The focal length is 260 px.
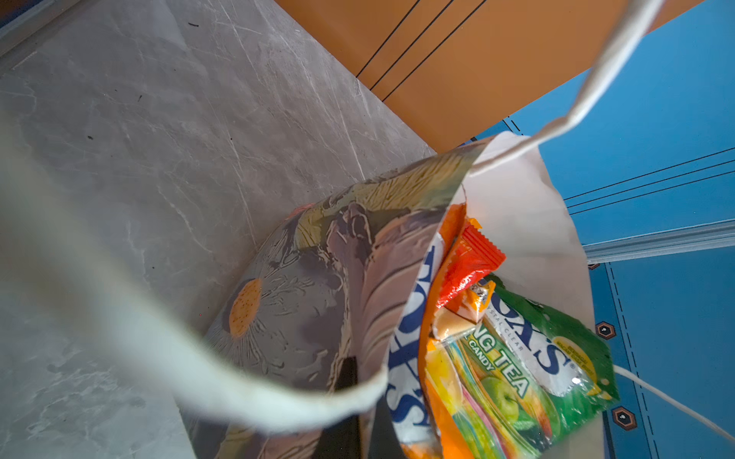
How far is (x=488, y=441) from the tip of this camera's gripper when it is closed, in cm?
11.9

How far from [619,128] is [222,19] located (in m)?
0.740

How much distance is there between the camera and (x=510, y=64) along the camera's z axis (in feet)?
1.484

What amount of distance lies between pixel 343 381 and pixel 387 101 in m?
0.574

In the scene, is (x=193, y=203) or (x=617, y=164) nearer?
(x=193, y=203)

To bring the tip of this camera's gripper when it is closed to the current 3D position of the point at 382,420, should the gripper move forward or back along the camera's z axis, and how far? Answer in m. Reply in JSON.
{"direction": "back", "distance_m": 0.029}

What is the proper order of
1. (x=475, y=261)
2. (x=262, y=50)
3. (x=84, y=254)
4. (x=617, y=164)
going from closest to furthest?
1. (x=475, y=261)
2. (x=84, y=254)
3. (x=262, y=50)
4. (x=617, y=164)

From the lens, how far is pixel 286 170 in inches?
14.27

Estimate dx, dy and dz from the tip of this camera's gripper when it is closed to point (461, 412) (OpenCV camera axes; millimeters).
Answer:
(62, 57, 63)

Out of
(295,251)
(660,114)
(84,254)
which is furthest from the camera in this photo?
(660,114)

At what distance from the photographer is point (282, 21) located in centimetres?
43.1

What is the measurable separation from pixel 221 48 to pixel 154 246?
26.5cm

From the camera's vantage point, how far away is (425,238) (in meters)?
0.081

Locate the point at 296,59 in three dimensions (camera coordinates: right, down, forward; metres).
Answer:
(-0.106, -0.260, 0.429)

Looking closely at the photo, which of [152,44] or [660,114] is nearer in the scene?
[152,44]

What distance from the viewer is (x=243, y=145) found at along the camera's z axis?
334 millimetres

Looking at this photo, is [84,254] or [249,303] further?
[84,254]

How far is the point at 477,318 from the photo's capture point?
0.170m

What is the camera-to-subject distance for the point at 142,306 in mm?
236

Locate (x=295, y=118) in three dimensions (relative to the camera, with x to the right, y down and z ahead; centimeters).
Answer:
(-9.9, -15.5, 39.6)

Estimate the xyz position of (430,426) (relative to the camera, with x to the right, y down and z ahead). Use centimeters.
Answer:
(2.4, 6.3, 8.5)

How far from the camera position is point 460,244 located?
160 mm

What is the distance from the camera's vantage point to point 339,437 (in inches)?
2.45

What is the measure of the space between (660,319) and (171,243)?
3.711 feet

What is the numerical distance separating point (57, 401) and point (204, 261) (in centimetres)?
13.6

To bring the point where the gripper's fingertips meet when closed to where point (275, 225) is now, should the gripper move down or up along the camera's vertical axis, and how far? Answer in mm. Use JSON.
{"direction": "up", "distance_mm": 51}

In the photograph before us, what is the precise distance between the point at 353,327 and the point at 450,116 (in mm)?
570
